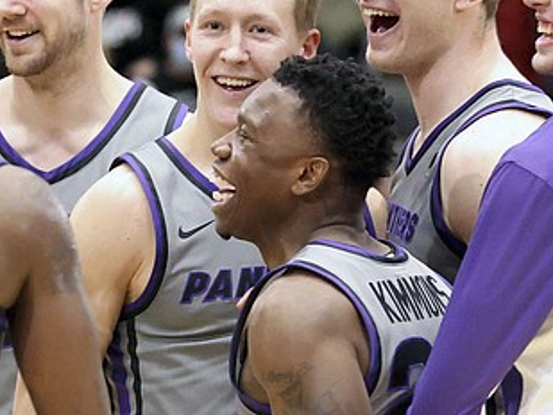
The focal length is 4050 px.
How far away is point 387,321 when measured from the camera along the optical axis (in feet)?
24.5

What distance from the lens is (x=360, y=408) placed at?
7.25 m

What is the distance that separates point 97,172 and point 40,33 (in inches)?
21.3

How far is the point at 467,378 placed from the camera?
7128mm

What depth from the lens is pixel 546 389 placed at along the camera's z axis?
7281 millimetres

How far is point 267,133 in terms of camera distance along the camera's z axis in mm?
7967

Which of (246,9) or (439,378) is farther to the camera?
(246,9)

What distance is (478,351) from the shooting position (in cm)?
711

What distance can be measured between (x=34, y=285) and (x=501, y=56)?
2.78 meters

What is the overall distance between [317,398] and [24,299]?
705 millimetres

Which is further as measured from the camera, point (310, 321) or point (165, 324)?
point (165, 324)

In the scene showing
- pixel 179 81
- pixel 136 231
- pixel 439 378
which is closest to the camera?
pixel 439 378

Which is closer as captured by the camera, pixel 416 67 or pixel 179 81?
pixel 416 67

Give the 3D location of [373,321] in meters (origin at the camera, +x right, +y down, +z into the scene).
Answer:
(0.18, 0.21, 7.41)

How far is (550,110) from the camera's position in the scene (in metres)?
8.71

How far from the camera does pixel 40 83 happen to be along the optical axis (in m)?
10.3

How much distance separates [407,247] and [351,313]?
134cm

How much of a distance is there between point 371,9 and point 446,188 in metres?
0.94

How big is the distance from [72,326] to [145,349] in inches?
89.2

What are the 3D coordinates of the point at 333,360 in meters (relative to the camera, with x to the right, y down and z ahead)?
(0.10, 0.27, 7.26)

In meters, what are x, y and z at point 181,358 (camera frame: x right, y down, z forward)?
(-0.21, 0.34, 8.98)

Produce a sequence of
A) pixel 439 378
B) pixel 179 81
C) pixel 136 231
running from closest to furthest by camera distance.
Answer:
pixel 439 378 → pixel 136 231 → pixel 179 81

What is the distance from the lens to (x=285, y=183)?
7.96 metres
